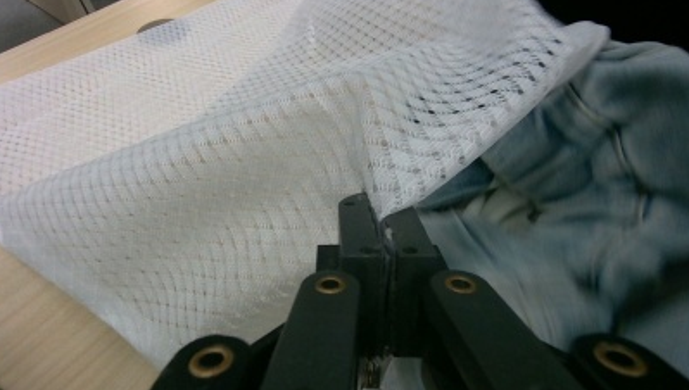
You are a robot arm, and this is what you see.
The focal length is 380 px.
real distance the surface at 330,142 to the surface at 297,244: 0.046 m.
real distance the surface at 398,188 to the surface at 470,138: 0.028 m.
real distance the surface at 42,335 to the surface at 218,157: 0.147 m.
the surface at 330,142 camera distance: 0.143 m.
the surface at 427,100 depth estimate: 0.136 m.
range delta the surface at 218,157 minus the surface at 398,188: 0.035 m.
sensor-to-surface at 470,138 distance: 0.115 m.
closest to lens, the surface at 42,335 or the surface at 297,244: The surface at 297,244.
